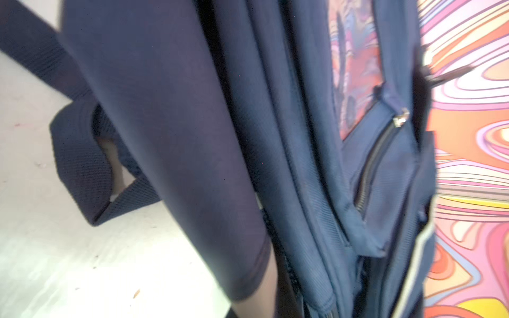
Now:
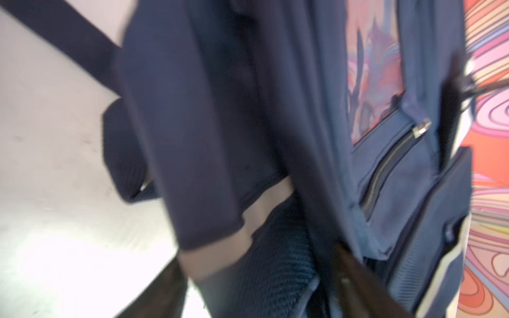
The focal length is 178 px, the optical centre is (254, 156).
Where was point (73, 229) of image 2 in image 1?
out of view
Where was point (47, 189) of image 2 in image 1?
out of view
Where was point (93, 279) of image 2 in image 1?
out of view
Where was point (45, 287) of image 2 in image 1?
out of view
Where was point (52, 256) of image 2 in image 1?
out of view
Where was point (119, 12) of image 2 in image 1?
out of view
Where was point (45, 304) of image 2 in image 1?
out of view
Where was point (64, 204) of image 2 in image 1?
out of view
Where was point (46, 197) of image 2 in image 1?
out of view
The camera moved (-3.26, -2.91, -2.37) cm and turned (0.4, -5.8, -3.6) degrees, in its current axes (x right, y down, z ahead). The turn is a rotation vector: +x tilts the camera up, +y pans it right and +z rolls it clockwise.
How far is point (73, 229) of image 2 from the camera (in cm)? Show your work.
In image 1: out of view, so can't triangulate
Depth ~ 10.6 cm
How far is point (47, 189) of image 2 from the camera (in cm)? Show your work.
In image 1: out of view, so can't triangulate
Depth ~ 10.1 cm
